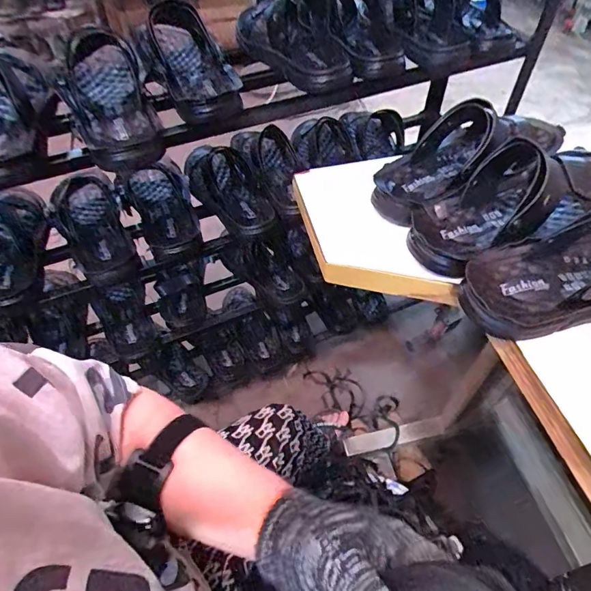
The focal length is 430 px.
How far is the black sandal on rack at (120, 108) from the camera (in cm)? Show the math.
Edge pixels: (82, 28), (136, 169)
Real span: about 20.9 cm
Apparent span = sqrt((136 - 82)^2 + (169 - 28)^2) = 151 px
Depth = focal length * real span / apparent span = 430 * 20.9 / 151 = 59.5 cm
